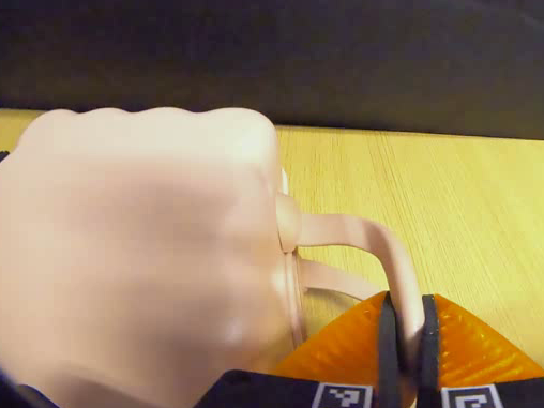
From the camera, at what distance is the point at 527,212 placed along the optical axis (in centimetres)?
31.3

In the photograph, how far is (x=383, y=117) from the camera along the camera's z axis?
36.1 cm

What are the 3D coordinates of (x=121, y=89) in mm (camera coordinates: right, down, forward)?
(-183, -128, 347)

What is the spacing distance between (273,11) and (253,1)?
0.022 metres

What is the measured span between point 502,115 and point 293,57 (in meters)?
0.279

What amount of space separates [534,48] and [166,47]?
0.404 metres

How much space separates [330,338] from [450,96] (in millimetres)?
344

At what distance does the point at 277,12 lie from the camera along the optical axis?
263mm

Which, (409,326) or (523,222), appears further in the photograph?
(523,222)

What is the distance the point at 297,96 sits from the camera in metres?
0.343

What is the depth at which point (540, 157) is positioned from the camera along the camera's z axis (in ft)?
1.236

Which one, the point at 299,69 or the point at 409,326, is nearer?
the point at 409,326

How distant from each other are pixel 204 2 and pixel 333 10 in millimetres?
122

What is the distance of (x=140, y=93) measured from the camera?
35.0 centimetres

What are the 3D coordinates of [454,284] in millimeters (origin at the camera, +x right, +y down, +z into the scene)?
(152, 87, 266)

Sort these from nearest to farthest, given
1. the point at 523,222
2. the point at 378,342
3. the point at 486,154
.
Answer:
the point at 378,342 → the point at 523,222 → the point at 486,154

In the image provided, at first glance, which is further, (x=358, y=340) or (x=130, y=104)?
(x=130, y=104)

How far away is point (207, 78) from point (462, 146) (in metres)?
0.331

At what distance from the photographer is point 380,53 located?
292mm

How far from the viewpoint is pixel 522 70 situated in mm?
286

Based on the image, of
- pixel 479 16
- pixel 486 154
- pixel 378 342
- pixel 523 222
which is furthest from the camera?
pixel 486 154

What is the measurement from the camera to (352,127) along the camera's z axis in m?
0.381

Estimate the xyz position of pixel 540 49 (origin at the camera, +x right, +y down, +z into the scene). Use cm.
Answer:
(29.0, -19.5, 25.8)
